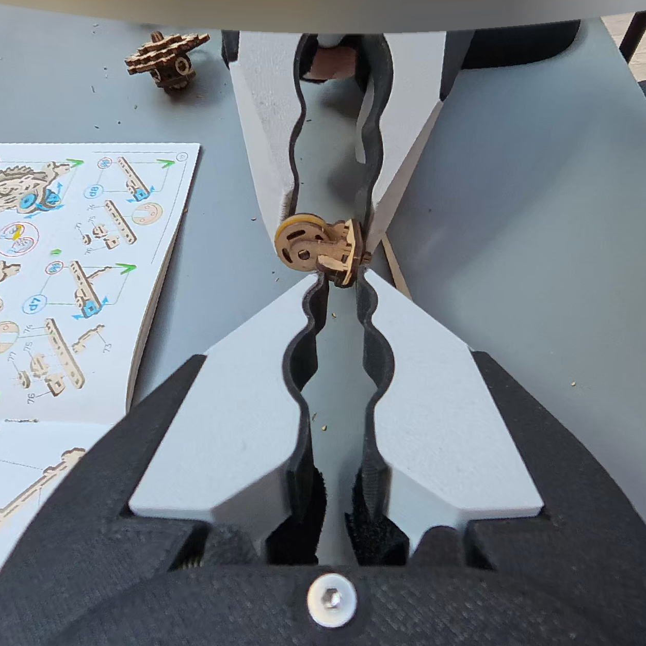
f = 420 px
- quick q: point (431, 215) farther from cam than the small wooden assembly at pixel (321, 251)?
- Yes
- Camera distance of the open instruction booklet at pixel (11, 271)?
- 7.9 in
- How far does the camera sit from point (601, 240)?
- 7.4 in
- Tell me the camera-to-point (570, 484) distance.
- 2.6 in
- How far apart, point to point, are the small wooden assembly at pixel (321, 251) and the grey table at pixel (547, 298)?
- 4.2 in
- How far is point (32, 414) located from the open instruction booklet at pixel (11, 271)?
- 2.8 in
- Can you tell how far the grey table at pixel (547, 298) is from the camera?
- 7.0 in
